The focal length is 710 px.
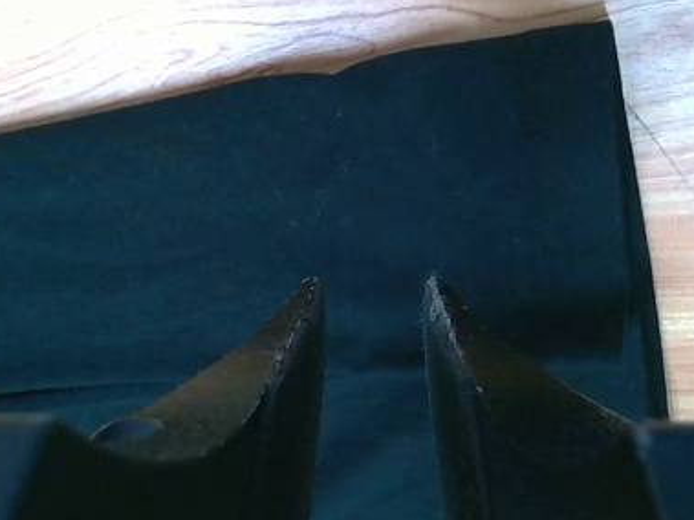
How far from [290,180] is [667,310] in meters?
0.12

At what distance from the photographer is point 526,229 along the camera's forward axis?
0.666 ft

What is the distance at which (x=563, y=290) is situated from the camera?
211mm

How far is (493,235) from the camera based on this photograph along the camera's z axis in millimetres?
207

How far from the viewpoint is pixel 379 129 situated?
193 millimetres

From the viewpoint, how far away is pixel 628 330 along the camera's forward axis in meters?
0.21

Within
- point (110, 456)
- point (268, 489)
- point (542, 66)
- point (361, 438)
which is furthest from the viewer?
point (361, 438)

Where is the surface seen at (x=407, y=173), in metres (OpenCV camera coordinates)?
(0.017, -0.025, 0.201)

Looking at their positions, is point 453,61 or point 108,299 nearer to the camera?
point 453,61

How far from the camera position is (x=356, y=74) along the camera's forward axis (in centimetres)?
18.6

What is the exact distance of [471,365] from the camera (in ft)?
0.32

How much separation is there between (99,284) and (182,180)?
0.204 feet

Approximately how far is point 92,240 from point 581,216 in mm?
161

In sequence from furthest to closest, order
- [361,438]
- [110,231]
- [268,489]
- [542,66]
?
[361,438] → [110,231] → [542,66] → [268,489]

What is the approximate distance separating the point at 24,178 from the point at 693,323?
0.22 m

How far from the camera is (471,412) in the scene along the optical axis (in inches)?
3.24

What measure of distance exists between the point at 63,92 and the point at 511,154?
0.459ft

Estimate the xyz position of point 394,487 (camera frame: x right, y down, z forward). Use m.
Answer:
(0.019, 0.087, 0.280)

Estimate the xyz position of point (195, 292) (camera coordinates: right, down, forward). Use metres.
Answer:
(-0.052, 0.011, 0.250)

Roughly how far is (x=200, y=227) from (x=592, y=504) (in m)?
0.20

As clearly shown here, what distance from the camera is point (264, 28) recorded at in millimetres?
194

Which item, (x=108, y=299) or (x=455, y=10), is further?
(x=108, y=299)

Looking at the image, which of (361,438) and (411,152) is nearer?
(411,152)
